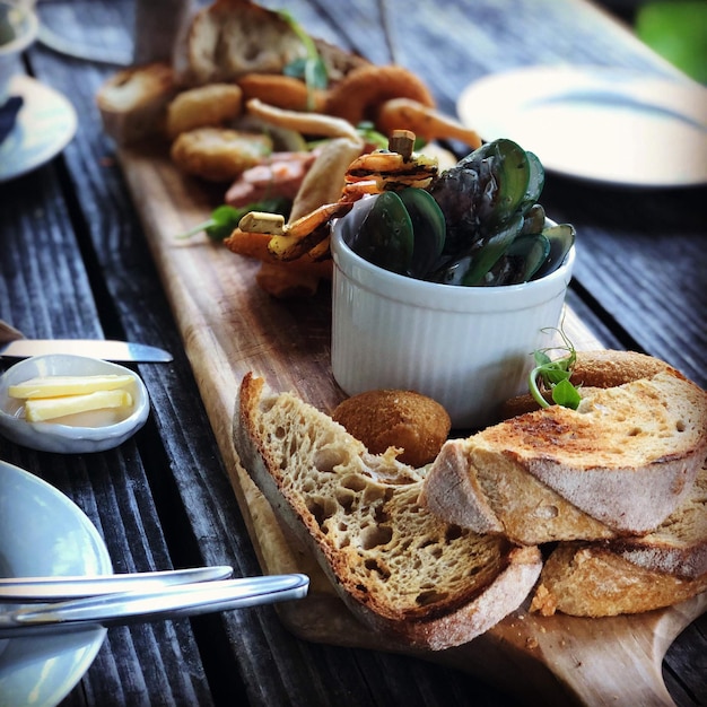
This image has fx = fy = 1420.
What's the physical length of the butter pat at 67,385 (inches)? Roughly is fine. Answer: 2 in
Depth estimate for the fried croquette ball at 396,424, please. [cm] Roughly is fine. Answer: 56 cm
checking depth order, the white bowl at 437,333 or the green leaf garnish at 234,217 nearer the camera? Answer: the white bowl
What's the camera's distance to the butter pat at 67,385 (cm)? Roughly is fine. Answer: 57 cm
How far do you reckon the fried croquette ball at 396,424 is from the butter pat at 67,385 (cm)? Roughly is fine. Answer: 13 cm
